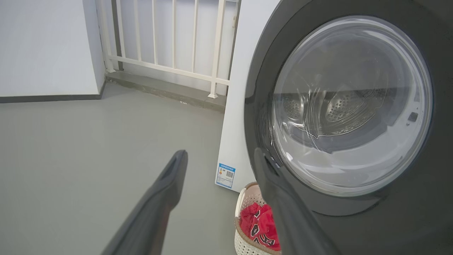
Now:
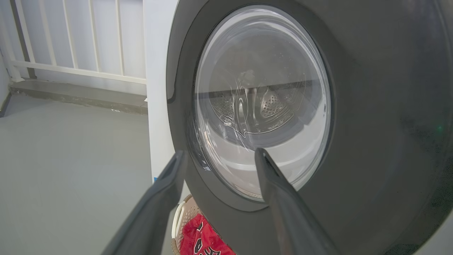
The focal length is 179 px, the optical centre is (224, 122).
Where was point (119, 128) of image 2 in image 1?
[185, 118]
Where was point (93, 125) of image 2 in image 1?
[166, 113]
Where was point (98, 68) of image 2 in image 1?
[174, 65]
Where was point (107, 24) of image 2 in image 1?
[185, 27]
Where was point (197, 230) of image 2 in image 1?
[254, 216]
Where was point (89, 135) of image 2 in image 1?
[163, 121]
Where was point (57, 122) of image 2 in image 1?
[139, 107]
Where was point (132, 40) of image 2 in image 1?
[204, 41]
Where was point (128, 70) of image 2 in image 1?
[197, 68]
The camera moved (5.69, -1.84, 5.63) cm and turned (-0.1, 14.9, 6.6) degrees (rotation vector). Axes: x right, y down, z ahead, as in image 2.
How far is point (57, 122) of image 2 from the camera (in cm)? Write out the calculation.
Same point in image 1: (139, 107)
Lens distortion: too large to triangulate
Depth ≈ 103.0 cm
